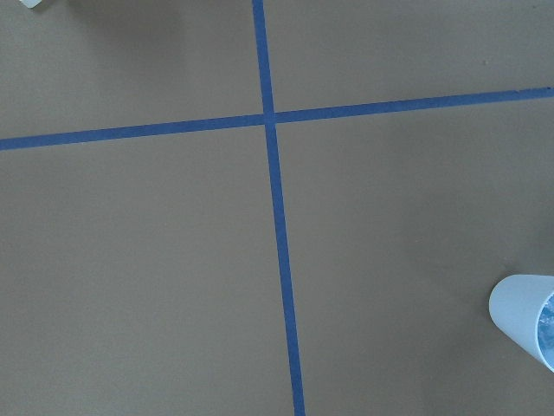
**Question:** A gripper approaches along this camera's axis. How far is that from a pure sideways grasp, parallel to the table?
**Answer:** 88 deg.

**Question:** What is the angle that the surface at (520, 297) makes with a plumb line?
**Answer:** 7 deg.

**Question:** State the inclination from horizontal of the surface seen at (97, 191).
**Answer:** 0 deg.

